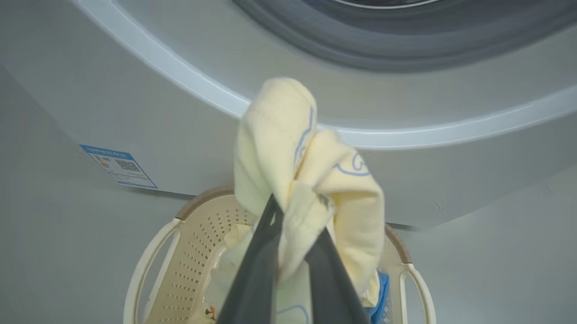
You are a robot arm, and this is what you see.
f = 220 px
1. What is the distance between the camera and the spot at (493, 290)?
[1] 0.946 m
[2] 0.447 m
[2] 0.447 m
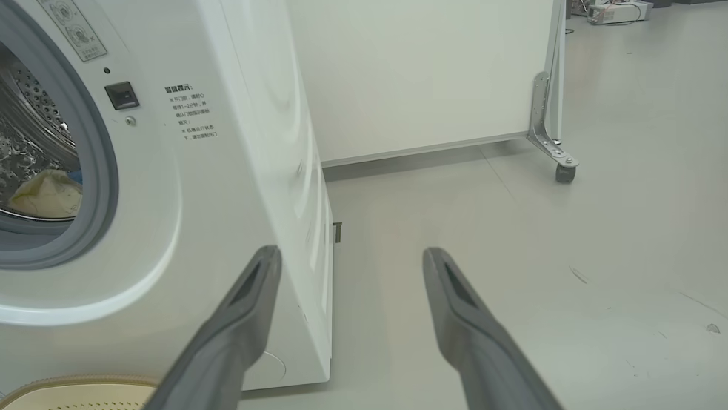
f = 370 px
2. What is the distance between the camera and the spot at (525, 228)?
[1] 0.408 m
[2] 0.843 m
[2] 0.843 m
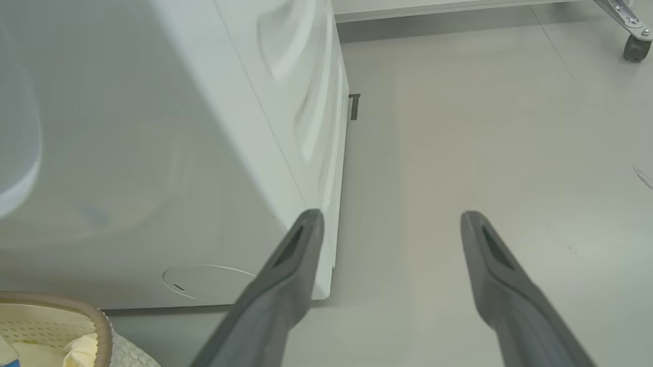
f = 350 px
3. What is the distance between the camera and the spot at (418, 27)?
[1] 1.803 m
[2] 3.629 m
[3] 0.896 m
[3] 0.896 m
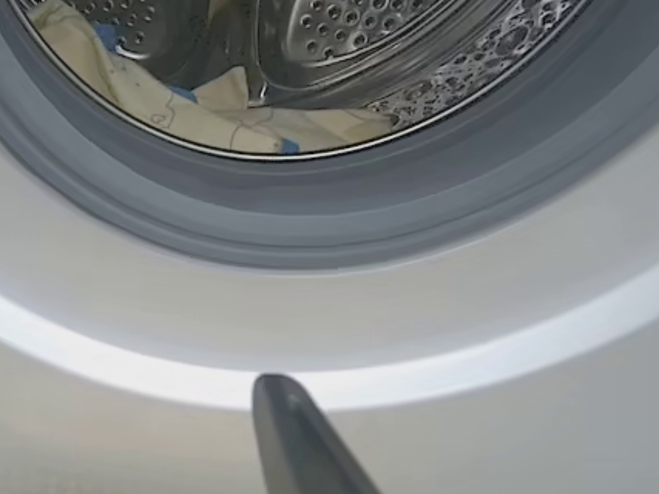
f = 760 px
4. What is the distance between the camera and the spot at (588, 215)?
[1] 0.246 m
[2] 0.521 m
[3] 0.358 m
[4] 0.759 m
[3] 0.358 m
